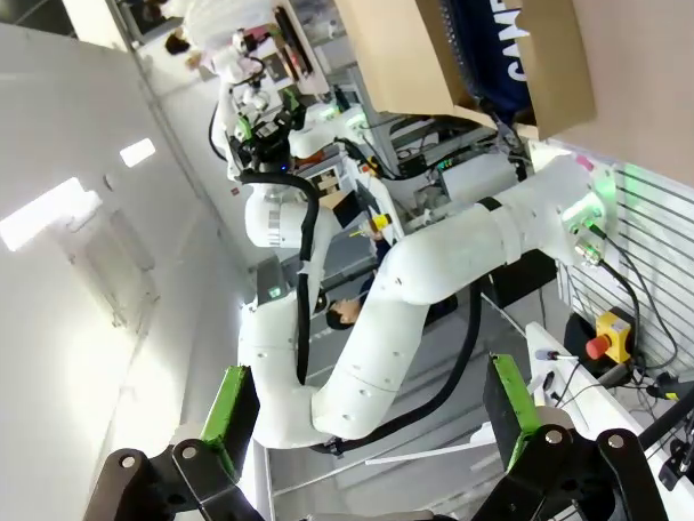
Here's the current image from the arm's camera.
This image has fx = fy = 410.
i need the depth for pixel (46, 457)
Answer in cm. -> Its depth is about 118.6 cm.
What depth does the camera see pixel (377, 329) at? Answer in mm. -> About 622 mm from the camera.
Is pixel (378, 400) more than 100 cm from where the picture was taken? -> Nope
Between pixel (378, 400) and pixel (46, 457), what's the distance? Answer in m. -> ~1.450 m
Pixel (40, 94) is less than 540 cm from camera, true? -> Yep
